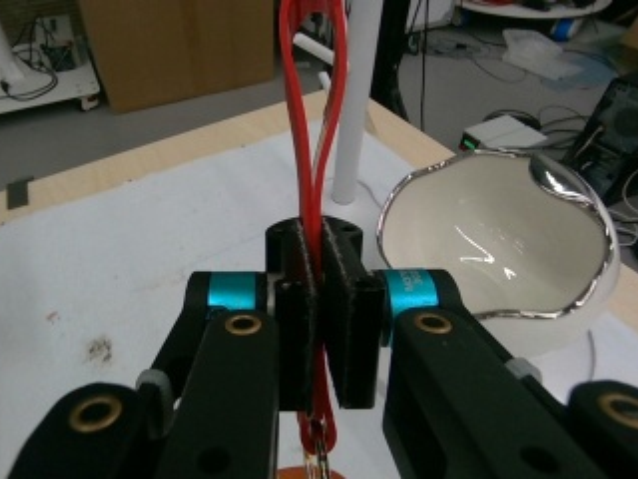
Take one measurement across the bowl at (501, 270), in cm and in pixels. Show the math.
True size: about 12.9 cm
Edge pixels: (415, 172), (601, 302)
Size in pixels = sqrt((601 - 415)^2 + (302 - 172)^2) = 227 px
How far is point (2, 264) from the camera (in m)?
0.368
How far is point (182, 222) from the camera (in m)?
0.398
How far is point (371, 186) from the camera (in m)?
0.415
